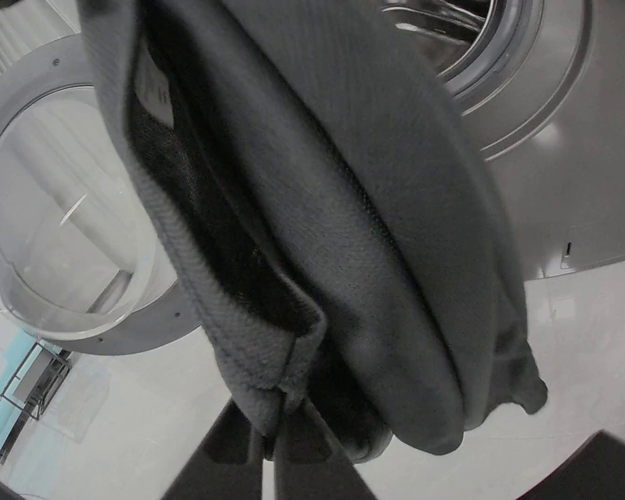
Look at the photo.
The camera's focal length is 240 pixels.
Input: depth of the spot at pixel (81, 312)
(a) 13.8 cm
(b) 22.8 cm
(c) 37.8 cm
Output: (b) 22.8 cm
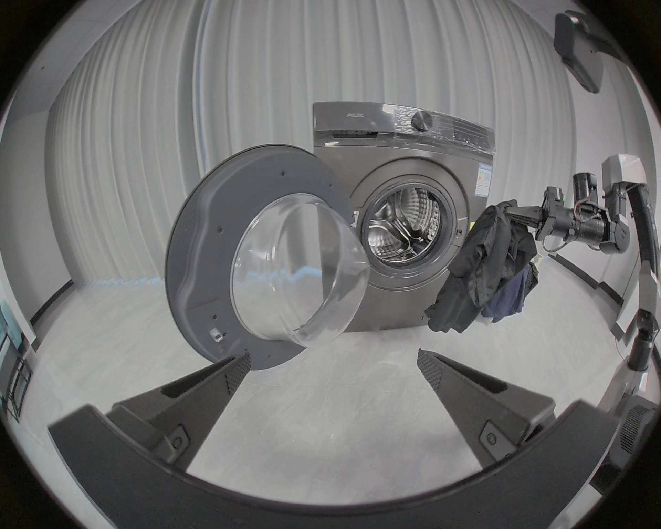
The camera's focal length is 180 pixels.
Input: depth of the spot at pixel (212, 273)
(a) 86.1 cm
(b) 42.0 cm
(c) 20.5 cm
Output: (c) 20.5 cm
